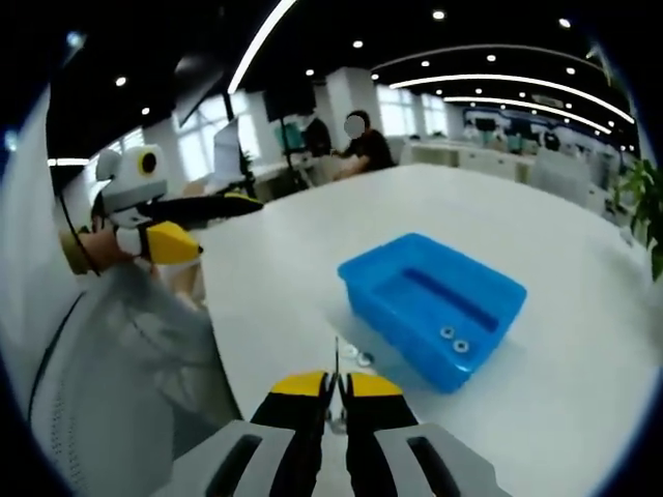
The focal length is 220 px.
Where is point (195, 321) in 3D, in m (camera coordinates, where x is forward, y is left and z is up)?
(0.244, 0.185, -0.075)

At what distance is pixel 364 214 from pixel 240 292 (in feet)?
1.070

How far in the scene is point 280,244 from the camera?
0.435 m

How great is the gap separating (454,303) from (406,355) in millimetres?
92

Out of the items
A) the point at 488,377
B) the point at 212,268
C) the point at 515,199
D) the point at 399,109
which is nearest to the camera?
the point at 488,377

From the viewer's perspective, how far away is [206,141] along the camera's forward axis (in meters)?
2.860

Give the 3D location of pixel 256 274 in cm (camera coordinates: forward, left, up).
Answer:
(35.1, 13.0, -1.6)

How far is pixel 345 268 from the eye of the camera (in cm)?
23.0

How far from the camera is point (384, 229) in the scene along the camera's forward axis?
41.9cm

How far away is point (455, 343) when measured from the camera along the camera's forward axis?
17.7 cm

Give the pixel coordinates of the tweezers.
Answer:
(337, 363)

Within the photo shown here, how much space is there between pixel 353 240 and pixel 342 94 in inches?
150.62

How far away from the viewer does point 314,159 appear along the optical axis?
2.038 metres

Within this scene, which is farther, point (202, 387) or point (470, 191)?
point (470, 191)

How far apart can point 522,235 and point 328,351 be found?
0.431 m

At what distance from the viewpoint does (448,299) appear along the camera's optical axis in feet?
0.748

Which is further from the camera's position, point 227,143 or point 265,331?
point 227,143

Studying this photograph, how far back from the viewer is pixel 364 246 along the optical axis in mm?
372
